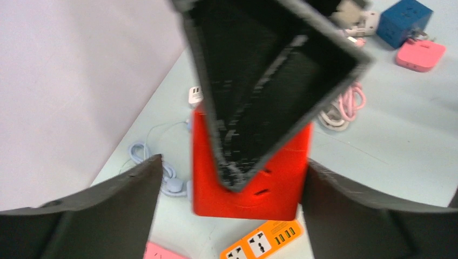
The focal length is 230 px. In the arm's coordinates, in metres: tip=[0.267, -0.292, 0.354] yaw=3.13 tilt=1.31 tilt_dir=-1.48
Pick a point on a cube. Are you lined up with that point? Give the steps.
Cube: pixel (249, 184)
Going straight down, the gripper lands at: (228, 159)
Error right in the image ≈ 0.020 m
Error up in the image ≈ -0.021 m
Image right, in the arm's axes = (cos(yaw), sin(yaw)) = (cos(3.13), sin(3.13)) = (-1.000, 0.012)
Image up, in the arm's axes = (-sin(yaw), cos(yaw)) = (-0.012, -1.000)
Move = error right · image right + error up · image up = 0.020 · (-1.000, 0.012) + (-0.021) · (-0.012, -1.000) = (-0.020, 0.021) m
New position = tip + move = (0.267, -0.292) + (-0.020, 0.021) = (0.247, -0.271) m
Length of the move = √((-0.020)² + 0.021²) = 0.029 m
Lined up (within 0.02 m)? 0.029 ≥ 0.02, so no
